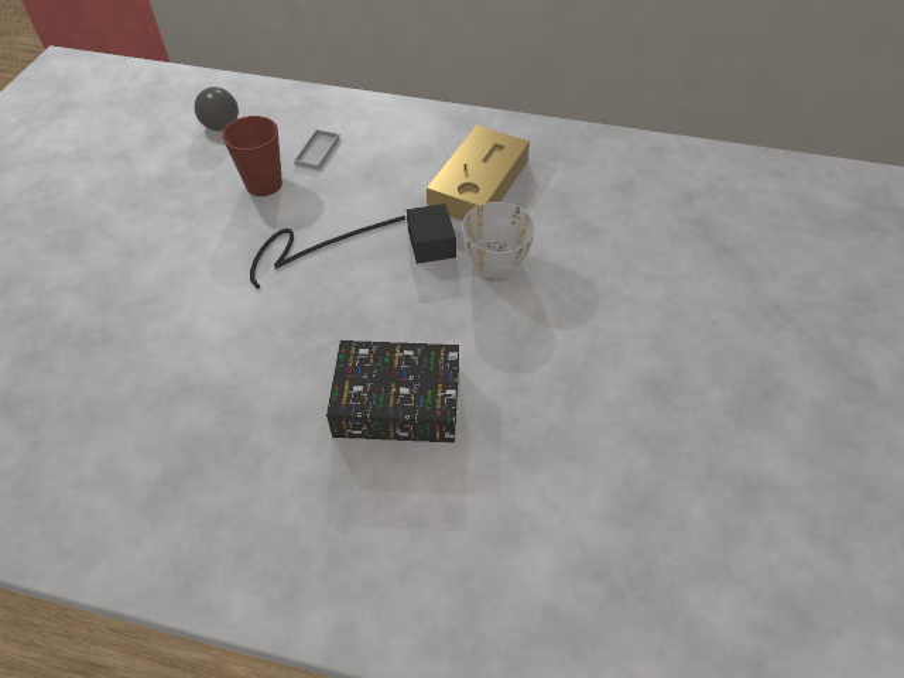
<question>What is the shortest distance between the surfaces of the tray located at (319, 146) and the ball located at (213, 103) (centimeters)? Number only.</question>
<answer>12.2</answer>
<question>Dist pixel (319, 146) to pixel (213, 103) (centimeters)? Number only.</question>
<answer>17.0</answer>
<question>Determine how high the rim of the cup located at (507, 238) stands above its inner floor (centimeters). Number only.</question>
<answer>6.7</answer>
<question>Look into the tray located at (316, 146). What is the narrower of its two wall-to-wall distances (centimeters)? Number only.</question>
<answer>3.7</answer>
